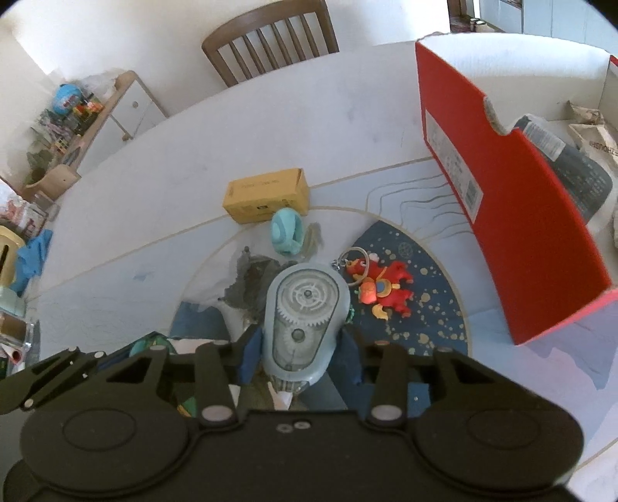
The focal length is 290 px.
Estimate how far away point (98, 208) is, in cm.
41.7
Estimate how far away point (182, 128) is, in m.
0.423
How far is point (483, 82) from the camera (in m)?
0.183
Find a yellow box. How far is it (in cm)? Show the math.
Location: (252, 199)
Edges: (262, 174), (269, 219)
Size in the image = sqrt((269 - 262)^2 + (219 - 174)^2) = 46 px
Real size ≈ 4.1 cm
Distance = focal length * real size / size in the image = 290 * 4.1 / 46 = 25.8 cm
